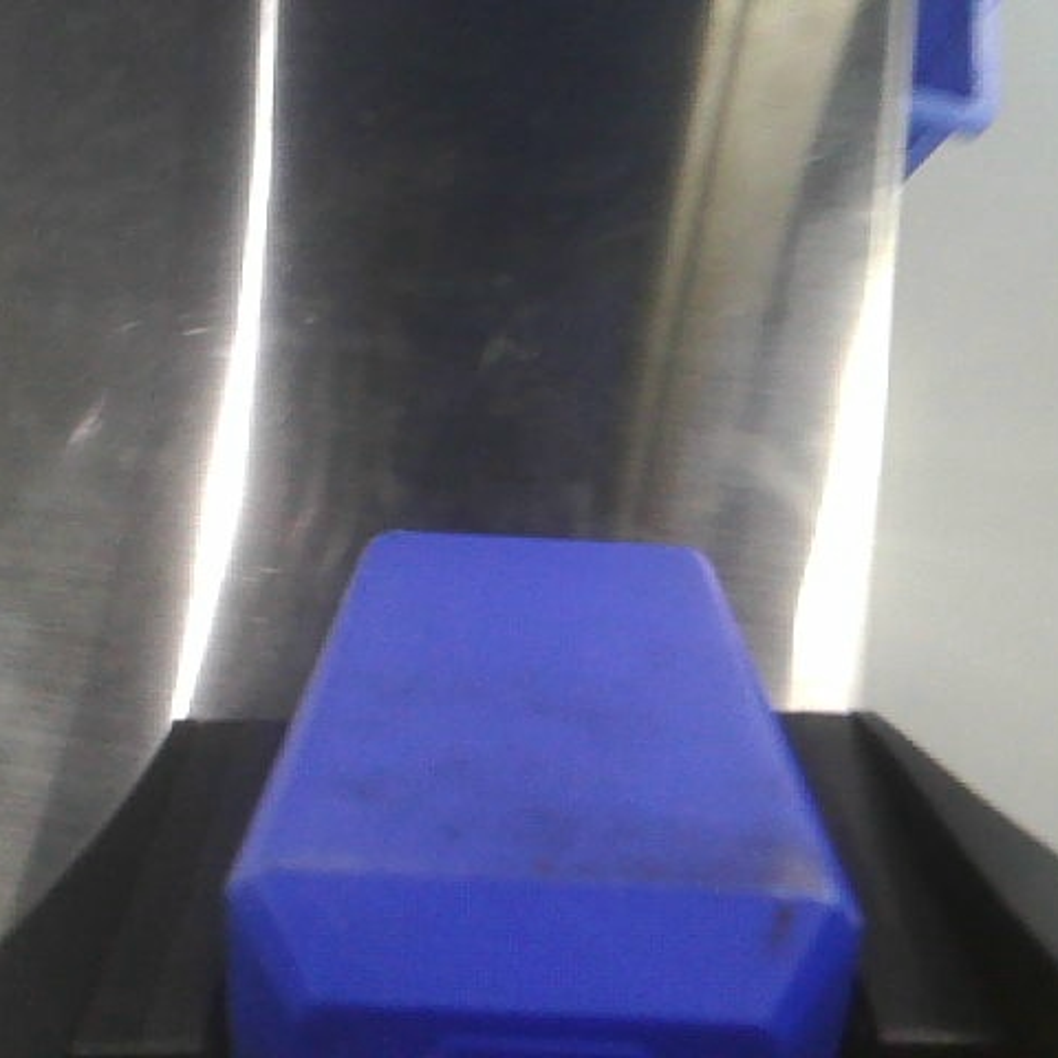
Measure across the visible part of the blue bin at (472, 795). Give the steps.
Actual size: about 4.0 cm
Opposite edges: (265, 795), (807, 795)
Size in pixels = 807 - 265 = 542 px
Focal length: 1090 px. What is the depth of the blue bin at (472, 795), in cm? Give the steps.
Distance from the camera = focal length * actual size / size in pixels = 1090 * 4.0 / 542 = 8.0 cm
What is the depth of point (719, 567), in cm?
25.4
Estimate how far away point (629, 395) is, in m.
0.268
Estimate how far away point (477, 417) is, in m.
0.266
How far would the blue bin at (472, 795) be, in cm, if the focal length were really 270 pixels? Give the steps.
Distance from the camera = focal length * actual size / size in pixels = 270 * 4.0 / 542 = 2.0 cm
